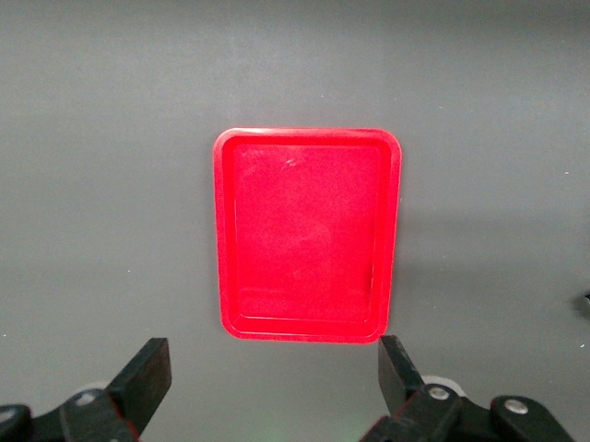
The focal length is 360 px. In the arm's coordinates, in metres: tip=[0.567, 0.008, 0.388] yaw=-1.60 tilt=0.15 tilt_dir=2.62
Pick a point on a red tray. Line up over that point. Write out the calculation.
Red tray: at (306, 197)
Going straight down, the gripper lands at: (308, 210)
Gap right in the picture: about -0.004 m
Gap up in the picture: about 0.020 m
Picture right, in the arm's axes = (cos(yaw), sin(yaw)) = (cos(-1.60), sin(-1.60)) = (-0.029, -1.000)
Picture up, in the arm's axes = (-sin(yaw), cos(yaw)) = (1.000, -0.029)
Move = gap right * picture right + gap up * picture up = -0.004 * (-0.029, -1.000) + 0.020 * (1.000, -0.029) = (0.020, 0.003) m
Target = tip + move = (0.567, 0.008) + (0.020, 0.003) = (0.587, 0.011) m
Distance to move = sqrt(0.020^2 + 0.003^2) = 0.02022 m
Already lined up (within 0.02 m)? 0.02022 >= 0.02, so no
